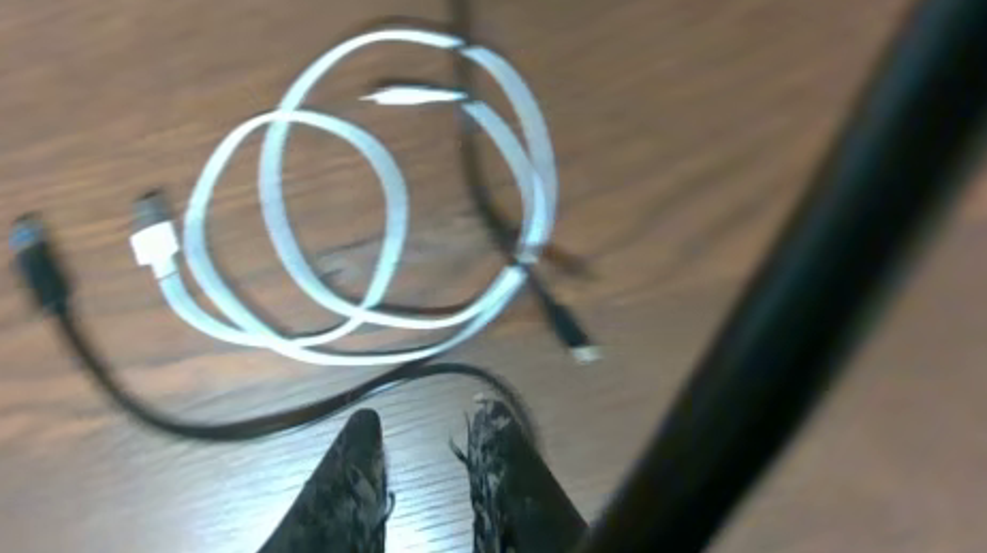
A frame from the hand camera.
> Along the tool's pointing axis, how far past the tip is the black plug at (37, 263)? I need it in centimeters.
about 19.7 centimetres
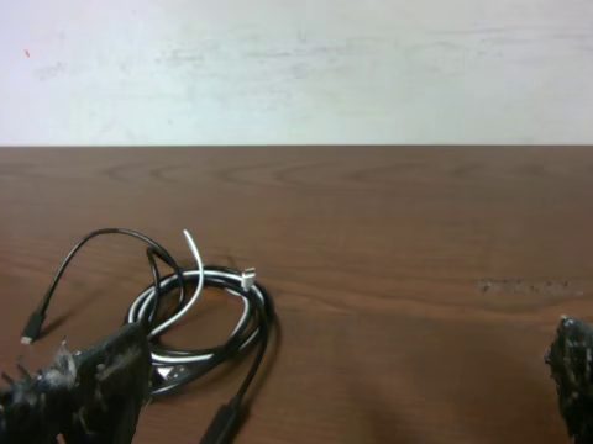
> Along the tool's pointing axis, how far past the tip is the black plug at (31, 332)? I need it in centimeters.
about 19.0 centimetres
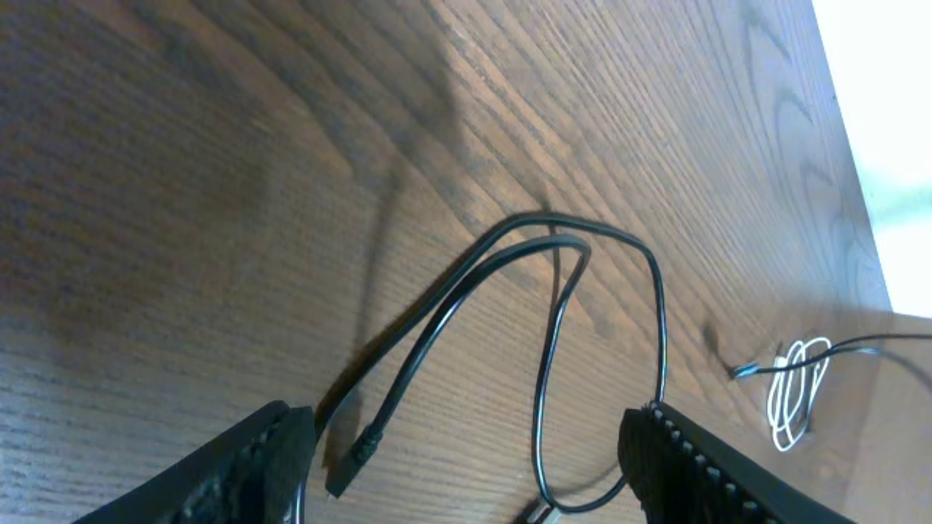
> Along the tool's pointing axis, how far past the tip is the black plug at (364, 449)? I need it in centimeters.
about 5.4 centimetres
